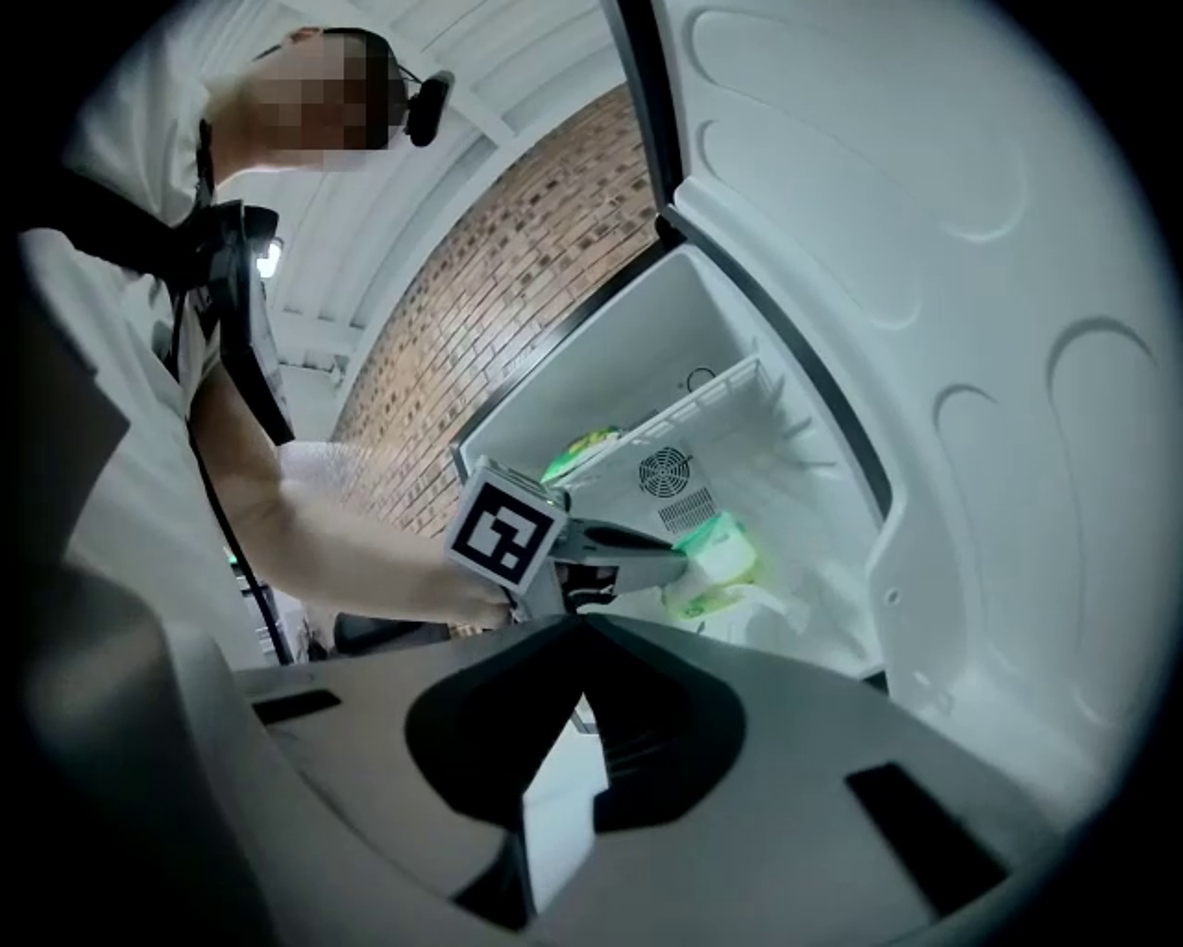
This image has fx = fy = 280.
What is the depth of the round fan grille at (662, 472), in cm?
44.3
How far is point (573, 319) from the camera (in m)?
0.273
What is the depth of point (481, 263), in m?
0.848
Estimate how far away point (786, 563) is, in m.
0.339
